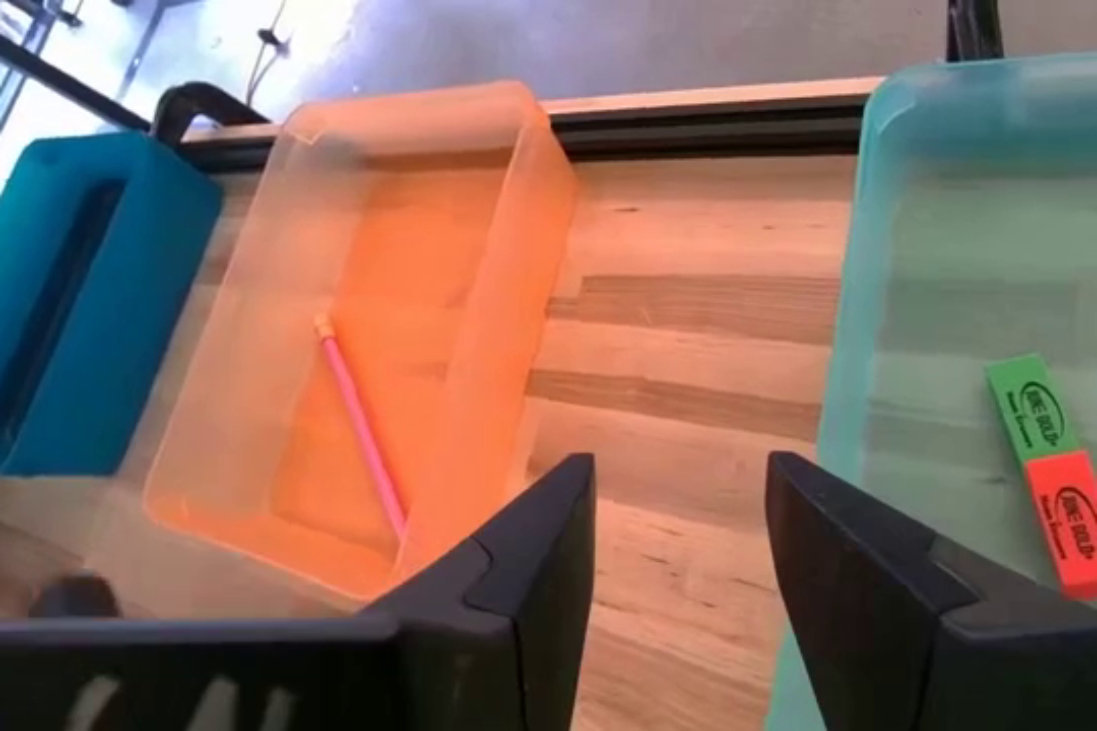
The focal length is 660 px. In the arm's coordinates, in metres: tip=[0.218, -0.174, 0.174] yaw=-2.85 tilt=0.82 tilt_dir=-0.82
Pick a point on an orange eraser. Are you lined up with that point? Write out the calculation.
Orange eraser: at (1085, 549)
Where the gripper would land, going straight down: (852, 557)
Error right in the image: about 0.079 m
Error up in the image: about -0.001 m
Image right, in the arm's axes = (cos(yaw), sin(yaw)) = (cos(-2.85), sin(-2.85)) = (-0.958, -0.287)
Image up, in the arm's axes = (-sin(yaw), cos(yaw)) = (0.287, -0.958)
Move = error right * image right + error up * image up = 0.079 * (-0.958, -0.287) + (-0.001) * (0.287, -0.958) = (-0.076, -0.022) m
New position = tip + move = (0.218, -0.174) + (-0.076, -0.022) = (0.142, -0.196) m
Distance to move = sqrt((-0.076)^2 + (-0.022)^2) = 0.079 m
Lined up (within 0.02 m)? 0.079 >= 0.02, so no
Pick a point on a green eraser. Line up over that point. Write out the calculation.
Green eraser: at (1041, 429)
Where the gripper would land, going straight down: (852, 557)
Error right in the image: about 0.073 m
Error up in the image: about 0.043 m
Image right, in the arm's axes = (cos(yaw), sin(yaw)) = (cos(-2.85), sin(-2.85)) = (-0.958, -0.287)
Image up, in the arm's axes = (-sin(yaw), cos(yaw)) = (0.287, -0.958)
Move = error right * image right + error up * image up = 0.073 * (-0.958, -0.287) + 0.043 * (0.287, -0.958) = (-0.058, -0.062) m
New position = tip + move = (0.218, -0.174) + (-0.058, -0.062) = (0.160, -0.236) m
Distance to move = sqrt((-0.058)^2 + (-0.062)^2) = 0.085 m
Lined up before the move (within 0.02 m)? 0.085 >= 0.02, so no
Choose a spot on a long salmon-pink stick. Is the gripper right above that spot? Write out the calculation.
Long salmon-pink stick: at (344, 378)
Where the gripper would land, going straight down: (852, 557)
Error right in the image: about -0.282 m
Error up in the image: about 0.112 m
Image right, in the arm's axes = (cos(yaw), sin(yaw)) = (cos(-2.85), sin(-2.85)) = (-0.958, -0.287)
Image up, in the arm's axes = (-sin(yaw), cos(yaw)) = (0.287, -0.958)
Move = error right * image right + error up * image up = -0.282 * (-0.958, -0.287) + 0.112 * (0.287, -0.958) = (0.302, -0.026) m
New position = tip + move = (0.218, -0.174) + (0.302, -0.026) = (0.520, -0.200) m
Distance to move = sqrt(0.302^2 + (-0.026)^2) = 0.303 m
Lined up (within 0.02 m)? 0.303 >= 0.02, so no
